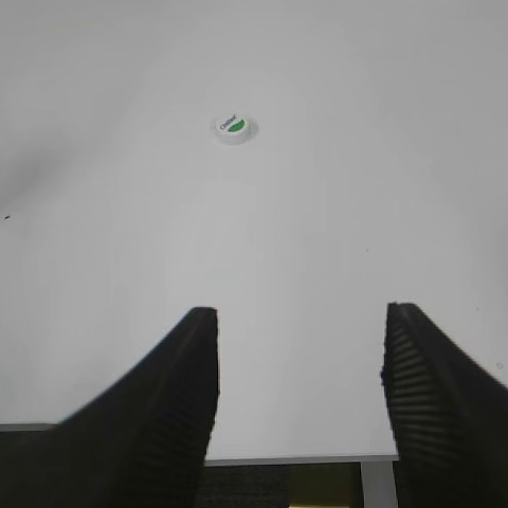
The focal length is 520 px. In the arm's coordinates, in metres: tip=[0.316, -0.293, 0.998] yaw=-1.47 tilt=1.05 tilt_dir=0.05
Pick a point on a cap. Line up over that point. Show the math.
Cap: at (233, 126)
Going straight down, the gripper lands at: (267, 503)
Offset right in the picture ≈ -0.039 m
Offset up in the picture ≈ 0.304 m
Picture right, in the arm's axes = (cos(yaw), sin(yaw)) = (cos(-1.47), sin(-1.47)) = (0.101, -0.995)
Picture up, in the arm's axes = (-sin(yaw), cos(yaw)) = (0.995, 0.101)
Move = offset right · picture right + offset up · picture up = -0.039 · (0.101, -0.995) + 0.304 · (0.995, 0.101) = (0.299, 0.070) m
New position = tip + move = (0.316, -0.293) + (0.299, 0.070) = (0.615, -0.223) m
Distance to move = √(0.299² + 0.070²) = 0.307 m
Lined up before moving (within 0.02 m)? 0.307 ≥ 0.02, so no
